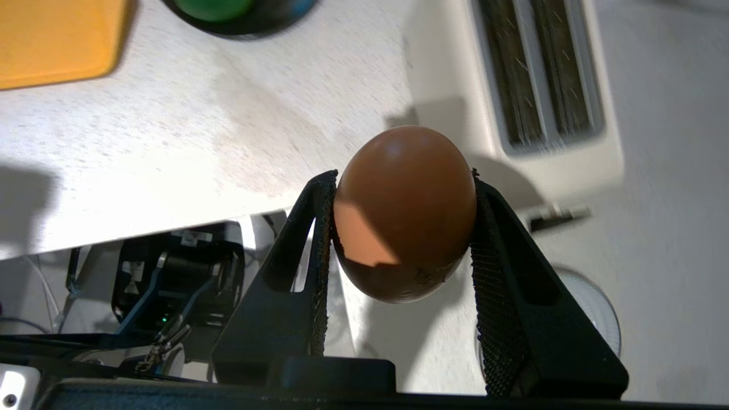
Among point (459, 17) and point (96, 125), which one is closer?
point (459, 17)

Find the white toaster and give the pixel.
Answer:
(603, 159)

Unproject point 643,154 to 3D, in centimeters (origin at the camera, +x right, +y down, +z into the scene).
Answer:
(35.9, -6.7, 47.3)

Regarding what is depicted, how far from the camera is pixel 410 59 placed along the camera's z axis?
1.425 ft

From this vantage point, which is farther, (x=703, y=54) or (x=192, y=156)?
(x=703, y=54)

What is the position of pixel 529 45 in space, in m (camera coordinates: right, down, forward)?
(0.128, -0.126, 0.287)

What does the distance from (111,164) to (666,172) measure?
677 millimetres

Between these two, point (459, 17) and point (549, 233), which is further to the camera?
point (549, 233)

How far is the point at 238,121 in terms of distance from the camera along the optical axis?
0.416 m

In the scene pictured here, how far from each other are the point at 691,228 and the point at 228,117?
60.8cm

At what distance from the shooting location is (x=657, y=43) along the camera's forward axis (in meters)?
0.469

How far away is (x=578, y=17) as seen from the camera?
28.9 centimetres

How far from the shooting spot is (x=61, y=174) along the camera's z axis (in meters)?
0.397

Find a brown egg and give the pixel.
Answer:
(405, 210)

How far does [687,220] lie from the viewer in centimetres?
48.4

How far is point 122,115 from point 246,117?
0.134m

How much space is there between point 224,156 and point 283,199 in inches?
3.24

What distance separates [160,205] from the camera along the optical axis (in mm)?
410

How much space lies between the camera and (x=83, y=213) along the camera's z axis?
1.315ft
